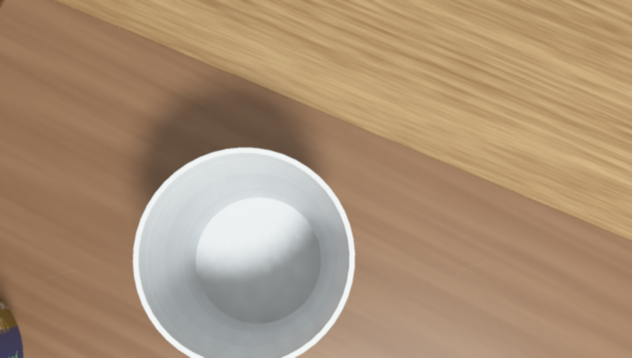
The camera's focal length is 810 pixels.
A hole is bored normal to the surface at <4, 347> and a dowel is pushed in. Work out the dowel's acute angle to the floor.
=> 5°.
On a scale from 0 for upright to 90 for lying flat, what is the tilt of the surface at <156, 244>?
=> 5°.
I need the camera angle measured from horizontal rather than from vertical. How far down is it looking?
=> 84°.
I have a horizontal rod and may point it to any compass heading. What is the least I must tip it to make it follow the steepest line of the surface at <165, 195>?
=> 86°.
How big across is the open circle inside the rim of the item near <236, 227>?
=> 58 mm.
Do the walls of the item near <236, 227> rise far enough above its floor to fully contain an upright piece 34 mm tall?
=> Yes.
